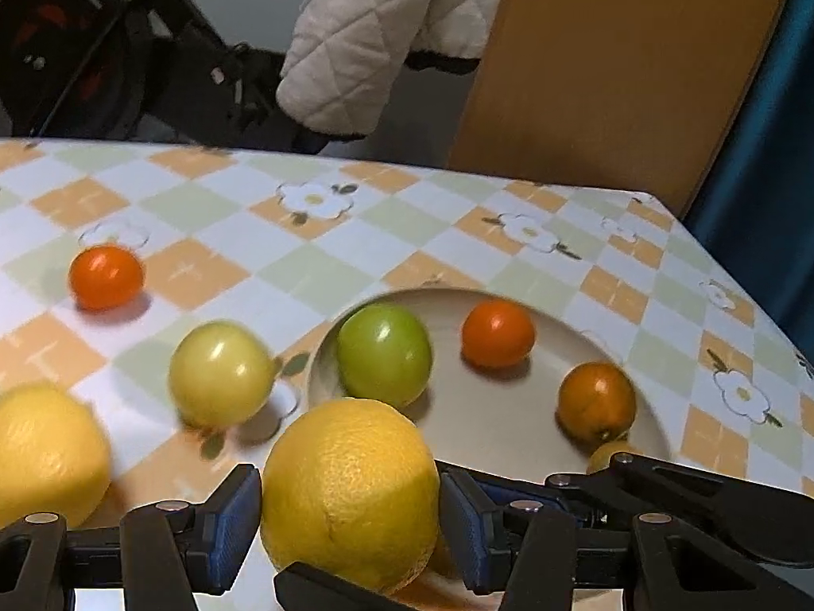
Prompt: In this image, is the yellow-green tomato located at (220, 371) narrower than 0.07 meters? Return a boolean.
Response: True

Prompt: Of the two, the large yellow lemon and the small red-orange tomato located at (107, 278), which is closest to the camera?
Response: The large yellow lemon.

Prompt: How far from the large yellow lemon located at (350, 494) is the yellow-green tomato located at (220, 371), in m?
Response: ~0.116 meters.

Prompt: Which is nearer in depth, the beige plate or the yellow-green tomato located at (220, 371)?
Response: The yellow-green tomato.

